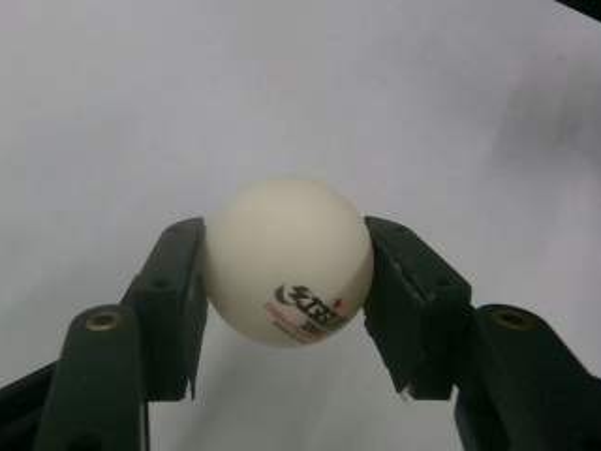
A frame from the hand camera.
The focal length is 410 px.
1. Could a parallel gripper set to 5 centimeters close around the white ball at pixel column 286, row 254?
yes
